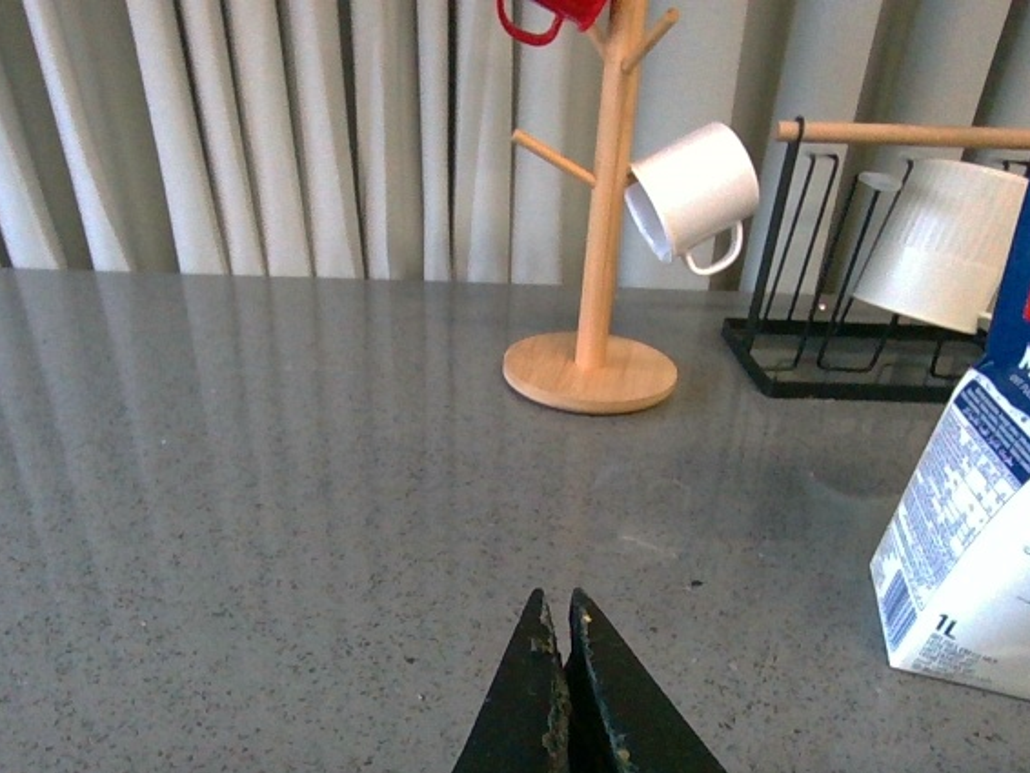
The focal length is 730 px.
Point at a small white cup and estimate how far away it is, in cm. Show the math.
Position in the image: (690, 191)
Endpoints: (643, 235), (755, 174)
Apparent size = sqrt((755 - 643)^2 + (235 - 174)^2) = 128 px
Real size ≈ 8.2 cm
Distance = focal length * real size / apparent size = 730 * 8.2 / 128 = 46.8 cm
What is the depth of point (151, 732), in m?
0.26
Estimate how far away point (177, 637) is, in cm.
29.8
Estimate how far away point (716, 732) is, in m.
0.27
